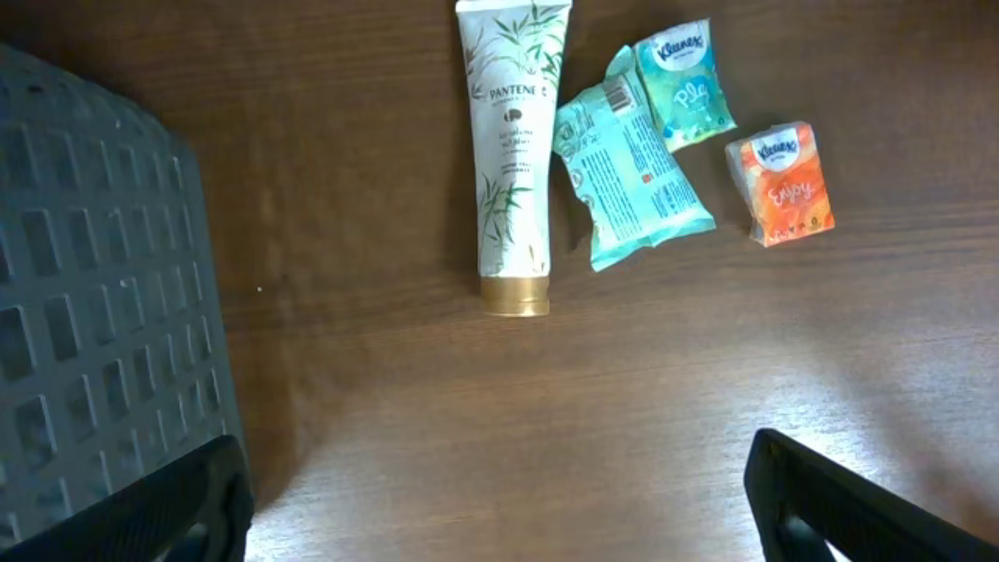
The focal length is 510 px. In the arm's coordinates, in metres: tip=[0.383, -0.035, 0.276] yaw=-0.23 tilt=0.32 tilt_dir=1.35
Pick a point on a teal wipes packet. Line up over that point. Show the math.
Teal wipes packet: pixel (632, 188)
Going straight down, the gripper lands at: (500, 285)
Offset right in the picture ≈ 0.085 m
Offset up in the picture ≈ 0.064 m
Picture right, in the arm's axes = (cos(yaw), sin(yaw)) = (cos(-0.23), sin(-0.23)) = (0.974, -0.228)
Picture up, in the arm's axes = (-sin(yaw), cos(yaw)) = (0.228, 0.974)
Move = offset right × picture right + offset up × picture up = 0.085 × (0.974, -0.228) + 0.064 × (0.228, 0.974) = (0.097, 0.043) m
New position = tip + move = (0.383, -0.035) + (0.097, 0.043) = (0.480, 0.008) m
Distance to move = √(0.097² + 0.043²) = 0.106 m
Lined up already (within 0.02 m)? 0.106 ≥ 0.02, so no
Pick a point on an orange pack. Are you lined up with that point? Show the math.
Orange pack: pixel (775, 166)
Going straight down, the gripper lands at: (500, 285)
Offset right in the picture ≈ 0.183 m
Offset up in the picture ≈ 0.080 m
Picture right, in the arm's axes = (cos(yaw), sin(yaw)) = (cos(-0.23), sin(-0.23)) = (0.974, -0.228)
Picture up, in the arm's axes = (-sin(yaw), cos(yaw)) = (0.228, 0.974)
Move = offset right × picture right + offset up × picture up = 0.183 × (0.974, -0.228) + 0.080 × (0.228, 0.974) = (0.196, 0.036) m
New position = tip + move = (0.383, -0.035) + (0.196, 0.036) = (0.579, 0.001) m
Distance to move = √(0.196² + 0.036²) = 0.199 m
Lined up (within 0.02 m)? 0.199 ≥ 0.02, so no
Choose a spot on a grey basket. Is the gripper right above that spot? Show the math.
Grey basket: pixel (116, 380)
Going straight down, the gripper lands at: (500, 285)
Offset right in the picture ≈ -0.185 m
Offset up in the picture ≈ -0.034 m
Picture right, in the arm's axes = (cos(yaw), sin(yaw)) = (cos(-0.23), sin(-0.23)) = (0.974, -0.228)
Picture up, in the arm's axes = (-sin(yaw), cos(yaw)) = (0.228, 0.974)
Move = offset right × picture right + offset up × picture up = -0.185 × (0.974, -0.228) + (-0.034) × (0.228, 0.974) = (-0.188, 0.009) m
New position = tip + move = (0.383, -0.035) + (-0.188, 0.009) = (0.195, -0.026) m
Distance to move = √((-0.188)² + 0.009²) = 0.188 m
Lined up (within 0.02 m)? 0.188 ≥ 0.02, so no
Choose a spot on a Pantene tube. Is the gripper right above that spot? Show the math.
Pantene tube: pixel (511, 28)
Going straight down, the gripper lands at: (500, 285)
Offset right in the picture ≈ 0.005 m
Offset up in the picture ≈ 0.166 m
Picture right, in the arm's axes = (cos(yaw), sin(yaw)) = (cos(-0.23), sin(-0.23)) = (0.974, -0.228)
Picture up, in the arm's axes = (-sin(yaw), cos(yaw)) = (0.228, 0.974)
Move = offset right × picture right + offset up × picture up = 0.005 × (0.974, -0.228) + 0.166 × (0.228, 0.974) = (0.043, 0.161) m
New position = tip + move = (0.383, -0.035) + (0.043, 0.161) = (0.426, 0.126) m
Distance to move = √(0.043² + 0.161²) = 0.167 m
Lined up (within 0.02 m)? 0.167 ≥ 0.02, so no
